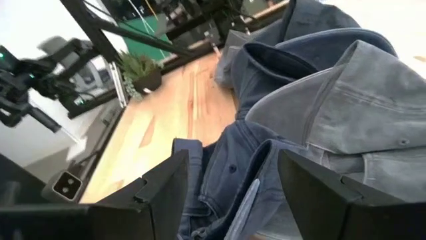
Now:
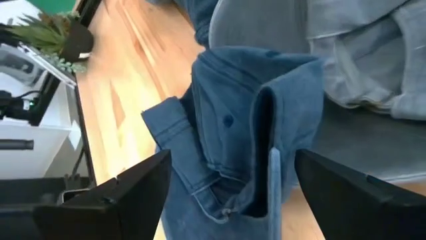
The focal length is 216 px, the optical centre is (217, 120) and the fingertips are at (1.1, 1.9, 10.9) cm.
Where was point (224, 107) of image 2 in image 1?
[234, 158]
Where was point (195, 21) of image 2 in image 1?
[241, 105]
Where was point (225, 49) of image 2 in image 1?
[254, 124]
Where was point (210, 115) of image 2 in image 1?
[222, 160]
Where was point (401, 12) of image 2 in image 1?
[368, 155]
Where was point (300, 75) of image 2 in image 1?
[291, 148]
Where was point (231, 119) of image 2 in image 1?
[235, 168]
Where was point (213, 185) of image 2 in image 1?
[193, 217]
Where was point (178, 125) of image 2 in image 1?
[194, 160]
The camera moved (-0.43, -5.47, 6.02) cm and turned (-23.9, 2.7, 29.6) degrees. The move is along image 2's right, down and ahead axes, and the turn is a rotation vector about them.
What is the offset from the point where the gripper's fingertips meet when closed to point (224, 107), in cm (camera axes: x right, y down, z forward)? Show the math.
In image 1: (234, 158)
Lens distortion: small
With the camera's turn undone = (234, 158) rotated by (23.9, -2.7, -29.6) degrees = (218, 59)
Disparity in y = 59 - 107 = -48 px
Pixels from centre = 59 - 120 = -61 px
Depth = (focal length * move down - pixels from centre * move ahead) / disparity = (216 * (-5.47) - (-61) * 6.02) / (-48) = (-1181.52 - (-367.22)) / (-48) = -814.3 / (-48) = 17.0 cm
Right of the camera = (x - centre x) * depth / focal length = (224 - 217) * 17.0 / 216 = 0.6 cm
Down from the camera = (y - centre y) * depth / focal length = (107 - 120) * 17.0 / 216 = -1.0 cm
From the fingertips = (right, down, depth) - fingertips = (0.6, -1.0, 17.0) - (1.1, 1.9, 10.9) = (-0.5, -2.9, 6.1) cm
Between the fingers? no
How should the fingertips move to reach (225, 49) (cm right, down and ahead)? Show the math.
In image 1: (254, 124)
Lens distortion: small
With the camera's turn undone = (254, 124) rotated by (23.9, -2.7, -29.6) degrees = (219, 15)
Disparity in y = 15 - 49 = -34 px
Pixels from centre = 15 - 120 = -105 px
Depth = (focal length * move down - pixels from centre * move ahead) / disparity = (216 * (-5.47) - (-105) * 6.02) / (-34) = (-1181.52 - (-632.1)) / (-34) = -549.42 / (-34) = 16.2 cm
Right of the camera = (x - centre x) * depth / focal length = (225 - 217) * 16.2 / 216 = 0.6 cm
Down from the camera = (y - centre y) * depth / focal length = (49 - 120) * 16.2 / 216 = -5.3 cm
From the fingertips = (right, down, depth) - fingertips = (0.6, -5.3, 16.2) - (1.1, 1.9, 10.9) = (-0.5, -7.2, 5.3) cm
Between the fingers? no
